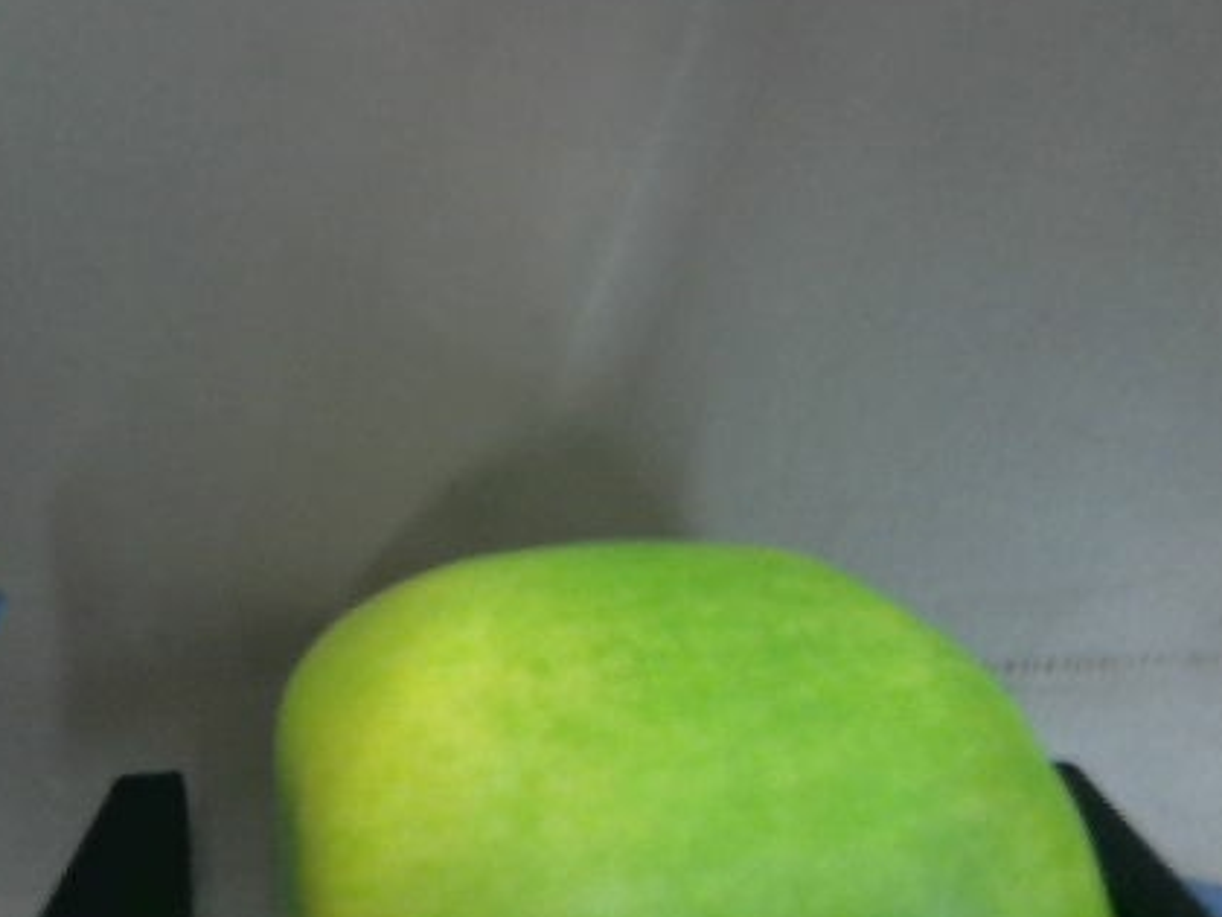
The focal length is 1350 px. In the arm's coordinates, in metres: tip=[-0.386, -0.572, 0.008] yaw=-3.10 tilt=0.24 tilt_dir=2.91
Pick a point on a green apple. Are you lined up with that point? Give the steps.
Green apple: pixel (600, 772)
Spot straight below the gripper: (569, 769)
Gap right in the picture ≈ -0.010 m, after correcting for the viewing angle (in raw pixels, the point is right of the landing spot)
Gap up in the picture ≈ 0.023 m
Picture right, in the arm's axes = (cos(yaw), sin(yaw)) = (cos(-3.10), sin(-3.10)) = (-0.999, -0.042)
Picture up, in the arm's axes = (-sin(yaw), cos(yaw)) = (0.042, -0.999)
Move = gap right · picture right + gap up · picture up = -0.010 · (-0.999, -0.042) + 0.023 · (0.042, -0.999) = (0.011, -0.023) m
New position = tip + move = (-0.386, -0.572) + (0.011, -0.023) = (-0.375, -0.595) m
Distance to move = √(0.011² + (-0.023)²) = 0.025 m
Lined up (within 0.02 m)? 0.025 ≥ 0.02, so no
